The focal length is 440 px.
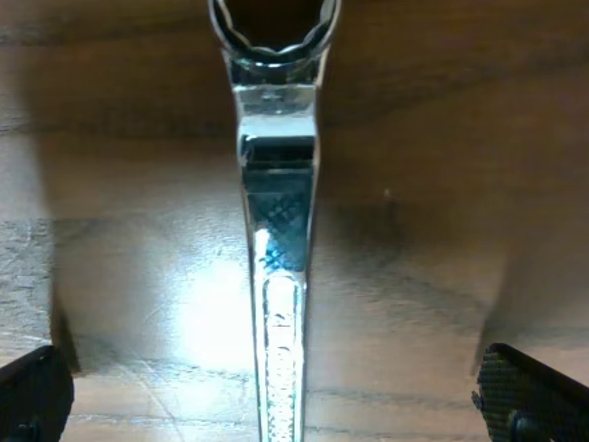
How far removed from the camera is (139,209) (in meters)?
0.08

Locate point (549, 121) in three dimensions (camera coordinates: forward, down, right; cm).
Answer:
(7.8, -1.7, 4.4)

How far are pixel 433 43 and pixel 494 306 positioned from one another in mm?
57

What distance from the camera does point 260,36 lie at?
0.07m

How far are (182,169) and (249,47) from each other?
0.03m

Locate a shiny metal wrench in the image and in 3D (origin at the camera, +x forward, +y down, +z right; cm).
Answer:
[277, 210], at (7.5, -0.2, -0.3)

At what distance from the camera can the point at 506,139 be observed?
3.10 inches

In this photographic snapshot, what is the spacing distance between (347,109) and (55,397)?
82mm

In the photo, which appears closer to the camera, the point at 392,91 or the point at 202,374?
the point at 392,91

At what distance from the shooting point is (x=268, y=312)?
87 mm

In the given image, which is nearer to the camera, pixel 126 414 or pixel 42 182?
pixel 42 182

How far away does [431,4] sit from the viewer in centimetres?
6.8

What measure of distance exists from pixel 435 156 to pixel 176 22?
4.9 centimetres

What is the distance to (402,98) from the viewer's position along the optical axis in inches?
2.92

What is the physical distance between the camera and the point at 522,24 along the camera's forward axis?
0.230 ft

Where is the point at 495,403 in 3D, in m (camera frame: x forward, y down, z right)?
(0.092, 0.038, 0.042)

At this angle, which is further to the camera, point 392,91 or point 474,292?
point 474,292

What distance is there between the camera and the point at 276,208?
0.246ft
